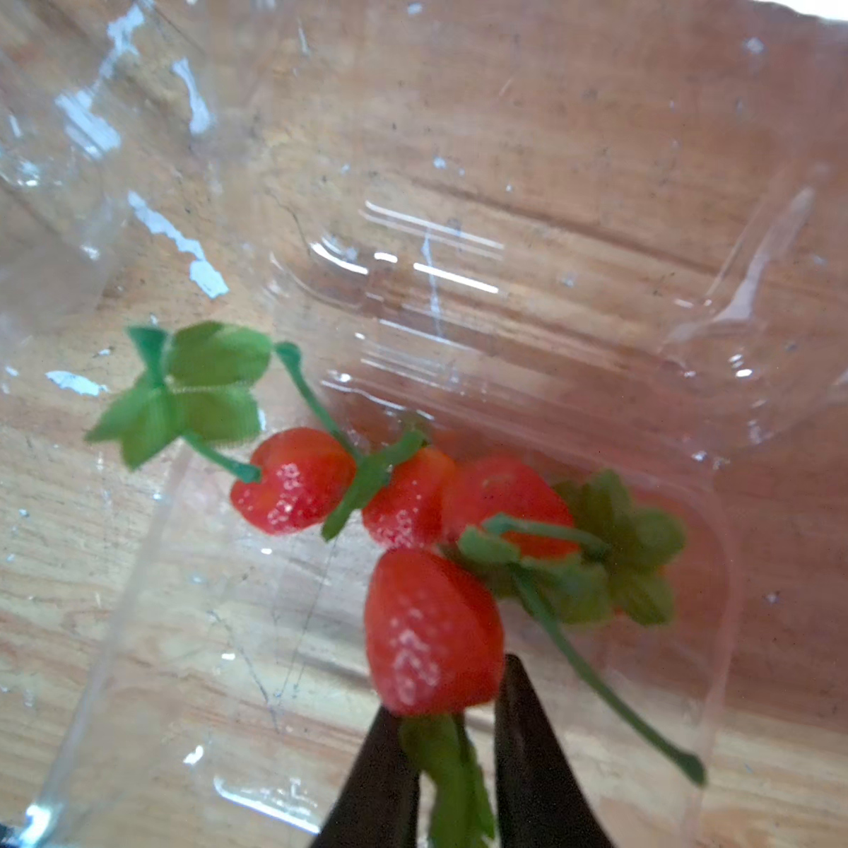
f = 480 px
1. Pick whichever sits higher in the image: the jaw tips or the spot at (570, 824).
the jaw tips
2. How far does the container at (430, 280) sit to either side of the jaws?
left: 0.8 centimeters
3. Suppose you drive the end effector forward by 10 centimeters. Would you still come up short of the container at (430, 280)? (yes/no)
no
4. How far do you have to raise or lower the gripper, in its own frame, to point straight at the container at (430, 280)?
up: 6.6 centimeters
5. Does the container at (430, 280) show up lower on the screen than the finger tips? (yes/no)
no
